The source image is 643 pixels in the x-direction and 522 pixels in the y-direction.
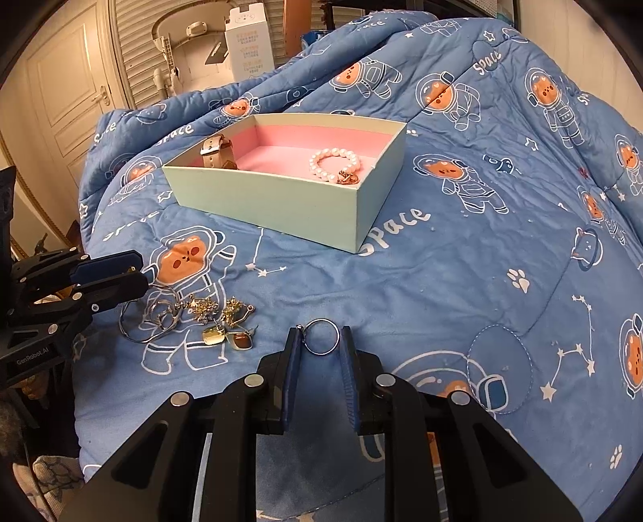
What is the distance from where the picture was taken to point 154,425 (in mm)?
50

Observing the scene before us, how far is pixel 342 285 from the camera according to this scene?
14.1 centimetres

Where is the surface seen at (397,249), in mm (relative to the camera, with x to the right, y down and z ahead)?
(50, -14, 155)

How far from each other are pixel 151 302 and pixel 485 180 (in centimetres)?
32.7

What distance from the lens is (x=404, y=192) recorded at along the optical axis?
0.199 metres

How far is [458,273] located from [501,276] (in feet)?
0.117

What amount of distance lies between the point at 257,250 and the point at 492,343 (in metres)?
0.158

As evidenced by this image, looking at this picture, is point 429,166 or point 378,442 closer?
point 378,442

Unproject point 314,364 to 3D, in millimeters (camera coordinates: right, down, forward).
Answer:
(-3, 45, 113)

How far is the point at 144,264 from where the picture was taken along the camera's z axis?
164 millimetres

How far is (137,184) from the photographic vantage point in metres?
0.252

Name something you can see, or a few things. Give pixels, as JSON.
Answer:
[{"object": "pearl bracelet", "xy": [335, 164]}, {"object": "silver ring", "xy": [321, 336]}]

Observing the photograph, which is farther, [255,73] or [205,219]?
[255,73]

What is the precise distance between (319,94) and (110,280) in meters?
0.382

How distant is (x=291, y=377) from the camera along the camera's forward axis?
0.086m

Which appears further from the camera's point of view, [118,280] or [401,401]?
[118,280]

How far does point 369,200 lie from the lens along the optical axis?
14.9 centimetres

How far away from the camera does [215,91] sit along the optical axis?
12.59 inches
